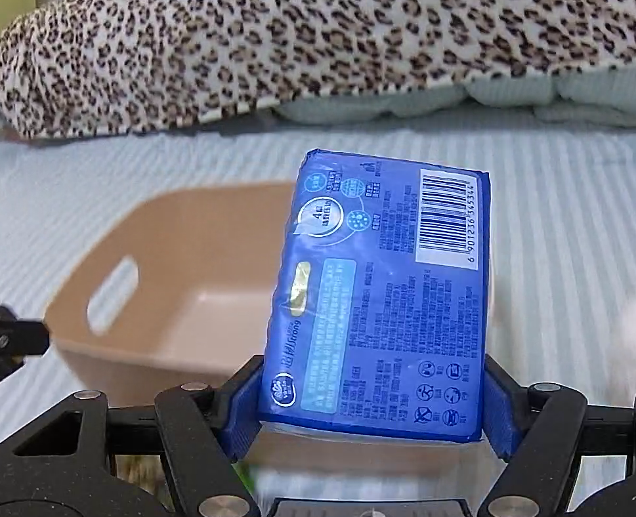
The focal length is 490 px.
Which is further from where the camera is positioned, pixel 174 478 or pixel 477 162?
pixel 477 162

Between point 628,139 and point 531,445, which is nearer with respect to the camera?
point 531,445

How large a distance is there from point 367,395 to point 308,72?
654mm

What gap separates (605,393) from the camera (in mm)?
311

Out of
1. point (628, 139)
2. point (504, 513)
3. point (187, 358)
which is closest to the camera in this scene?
point (504, 513)

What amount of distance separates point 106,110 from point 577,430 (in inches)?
35.91

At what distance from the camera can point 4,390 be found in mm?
404

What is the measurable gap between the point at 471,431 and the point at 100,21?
36.74 inches

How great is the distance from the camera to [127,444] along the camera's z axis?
0.085 metres

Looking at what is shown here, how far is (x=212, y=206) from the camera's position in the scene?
44.0 centimetres

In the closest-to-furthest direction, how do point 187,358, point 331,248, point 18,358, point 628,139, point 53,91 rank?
point 331,248
point 18,358
point 187,358
point 628,139
point 53,91

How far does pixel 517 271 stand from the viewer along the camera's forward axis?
44.0cm

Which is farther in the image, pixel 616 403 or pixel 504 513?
pixel 616 403

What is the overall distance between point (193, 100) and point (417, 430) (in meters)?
0.751

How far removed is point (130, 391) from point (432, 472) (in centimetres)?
20.2

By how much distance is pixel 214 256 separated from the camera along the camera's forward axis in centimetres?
46.9

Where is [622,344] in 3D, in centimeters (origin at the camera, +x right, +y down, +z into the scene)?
(17.8, 5.2, 24.6)

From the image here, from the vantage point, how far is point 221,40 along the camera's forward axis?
689 mm

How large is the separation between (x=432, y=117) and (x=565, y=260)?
1.275 ft

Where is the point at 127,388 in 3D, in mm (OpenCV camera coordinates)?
(-121, 80, 285)

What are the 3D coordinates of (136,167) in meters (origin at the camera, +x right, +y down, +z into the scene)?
(-0.295, -0.144, 0.744)

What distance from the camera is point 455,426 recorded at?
0.110m

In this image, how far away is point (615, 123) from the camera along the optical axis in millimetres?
652
